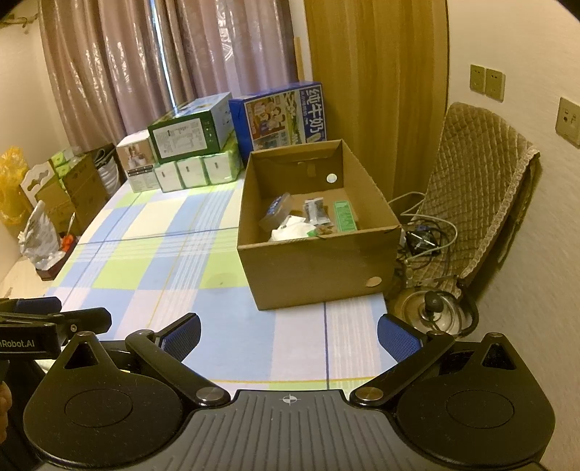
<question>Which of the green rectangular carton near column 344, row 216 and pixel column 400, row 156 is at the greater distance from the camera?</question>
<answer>That's pixel column 400, row 156.</answer>
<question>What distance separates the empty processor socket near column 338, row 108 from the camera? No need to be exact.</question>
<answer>This image doesn't seem to have an empty processor socket in it.</answer>
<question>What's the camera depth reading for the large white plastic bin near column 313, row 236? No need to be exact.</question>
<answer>I can't spot any large white plastic bin.</answer>
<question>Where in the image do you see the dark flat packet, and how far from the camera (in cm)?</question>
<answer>column 315, row 212, 56 cm</answer>
